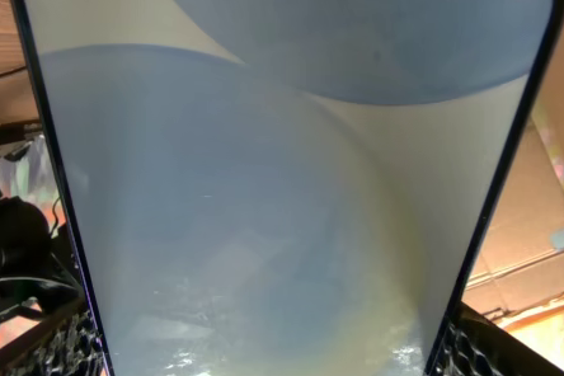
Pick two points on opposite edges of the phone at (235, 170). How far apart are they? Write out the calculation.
Actual span ≈ 7.6 cm
Endpoints: (55, 170), (507, 170)
Span in pixels = 507 − 55 = 452 px
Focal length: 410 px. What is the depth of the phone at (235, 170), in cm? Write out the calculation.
Depth = focal length × actual span / span in pixels = 410 × 7.6 / 452 = 6.9 cm
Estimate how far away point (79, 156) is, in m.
0.07
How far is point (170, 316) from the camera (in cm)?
8.6
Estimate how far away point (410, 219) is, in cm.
7.4
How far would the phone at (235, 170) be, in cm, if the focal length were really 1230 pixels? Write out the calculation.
Depth = focal length × actual span / span in pixels = 1230 × 7.6 / 452 = 20.7 cm
